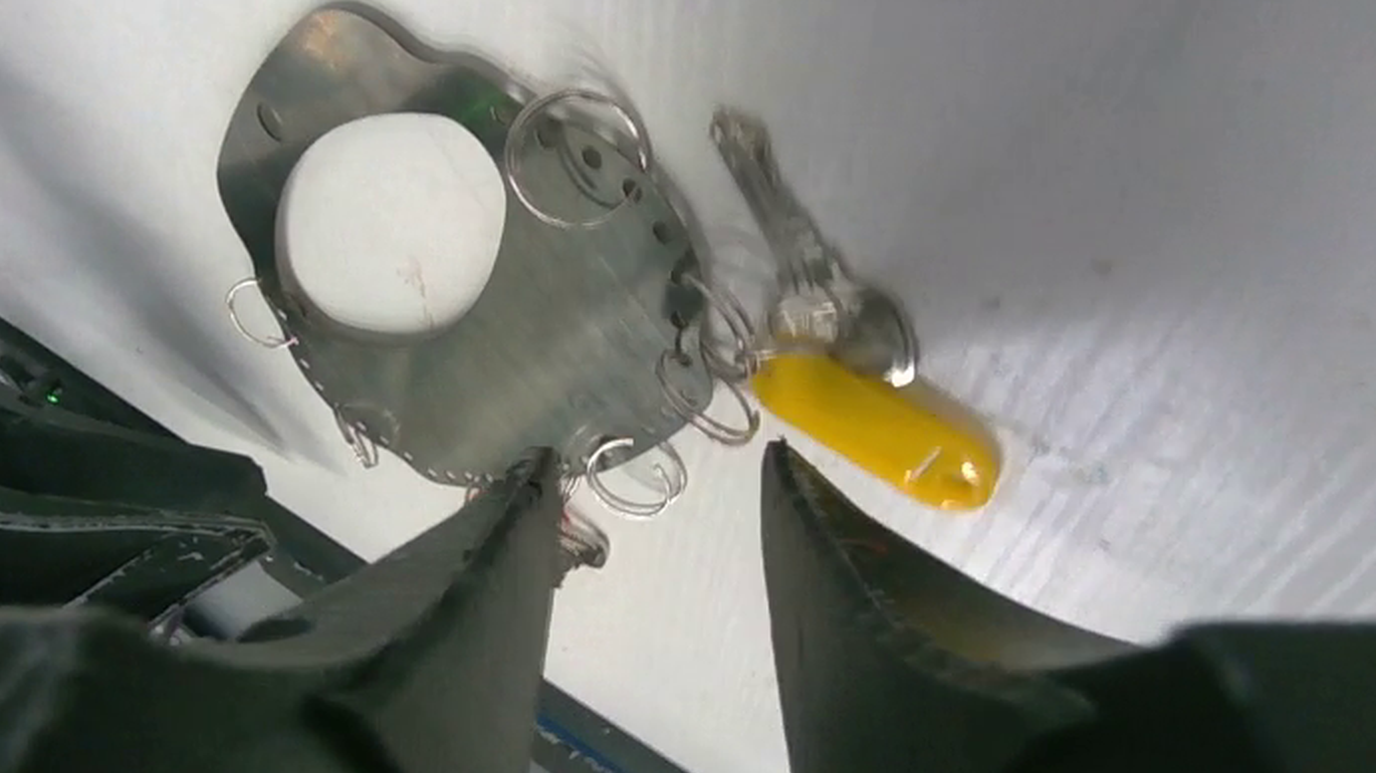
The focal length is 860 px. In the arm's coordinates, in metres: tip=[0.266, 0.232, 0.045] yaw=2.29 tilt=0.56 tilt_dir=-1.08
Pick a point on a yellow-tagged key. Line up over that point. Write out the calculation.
Yellow-tagged key: at (867, 421)
Where the gripper would land: (737, 363)
Gap right in the picture: about 0.027 m
Gap up in the picture: about 0.004 m
Picture right, in the arm's axes = (cos(yaw), sin(yaw)) = (cos(2.29), sin(2.29)) = (-0.659, 0.752)
Picture up, in the arm's axes = (-sin(yaw), cos(yaw)) = (-0.752, -0.659)
Move = gap right * picture right + gap up * picture up = 0.027 * (-0.659, 0.752) + 0.004 * (-0.752, -0.659) = (-0.021, 0.018) m
Target = tip + move = (0.266, 0.232) + (-0.021, 0.018) = (0.245, 0.250) m
Distance to move = sqrt((-0.021)^2 + 0.018^2) = 0.028 m
Lined up already (within 0.02 m)? 0.028 >= 0.02, so no
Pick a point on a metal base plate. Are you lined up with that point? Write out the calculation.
Metal base plate: at (532, 375)
Where the gripper would land: (737, 363)
Gap right in the picture: about -0.055 m
Gap up in the picture: about -0.033 m
Picture right, in the arm's axes = (cos(yaw), sin(yaw)) = (cos(2.29), sin(2.29)) = (-0.659, 0.752)
Picture up, in the arm's axes = (-sin(yaw), cos(yaw)) = (-0.752, -0.659)
Move = gap right * picture right + gap up * picture up = -0.055 * (-0.659, 0.752) + (-0.033) * (-0.752, -0.659) = (0.061, -0.020) m
Target = tip + move = (0.266, 0.232) + (0.061, -0.020) = (0.327, 0.212) m
Distance to move = sqrt(0.061^2 + (-0.020)^2) = 0.064 m
Lined up (within 0.02 m)? 0.064 >= 0.02, so no
